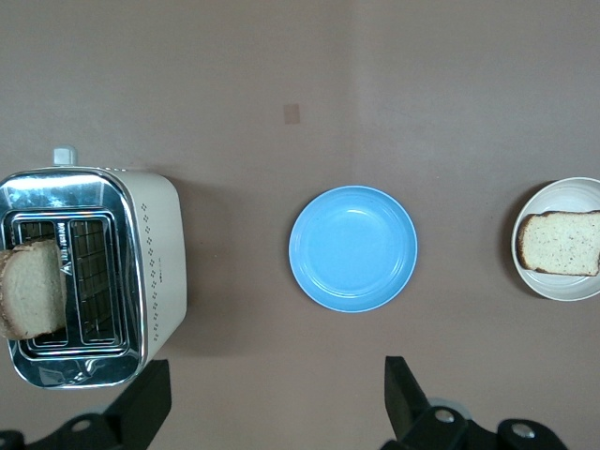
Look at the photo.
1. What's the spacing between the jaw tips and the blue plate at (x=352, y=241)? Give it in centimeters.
42.0 cm away.
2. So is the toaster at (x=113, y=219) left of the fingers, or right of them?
Left, as far as I can tell.
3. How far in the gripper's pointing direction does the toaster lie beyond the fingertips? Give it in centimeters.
Estimated 22.7 cm.
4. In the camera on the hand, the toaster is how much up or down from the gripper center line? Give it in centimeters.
I'd say 5.2 cm up.
